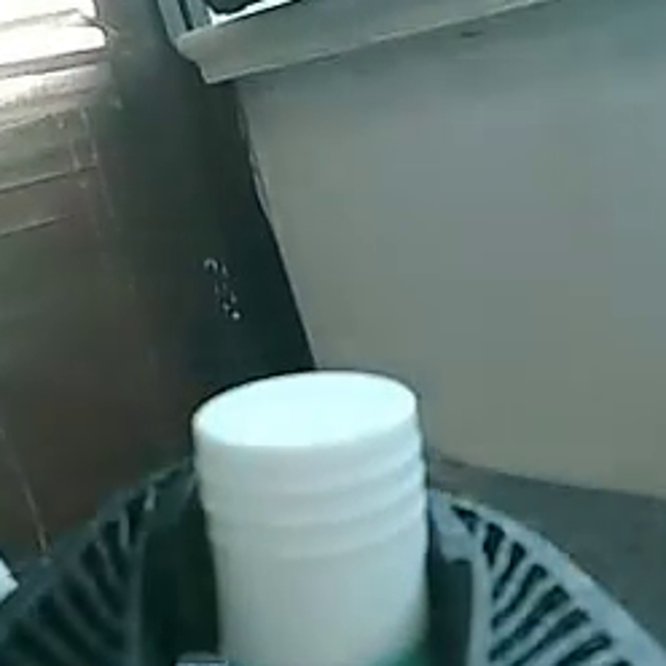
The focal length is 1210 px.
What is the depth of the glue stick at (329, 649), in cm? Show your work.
Real size: about 1.9 cm
Opposite edges: (225, 659), (423, 641)
Apparent size = sqrt((423 - 225)^2 + (659 - 641)^2) = 199 px
Distance from the camera = focal length * real size / apparent size = 1210 * 1.9 / 199 = 11.6 cm
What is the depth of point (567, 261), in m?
0.559
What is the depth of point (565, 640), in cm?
10.0
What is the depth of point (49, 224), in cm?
61.3
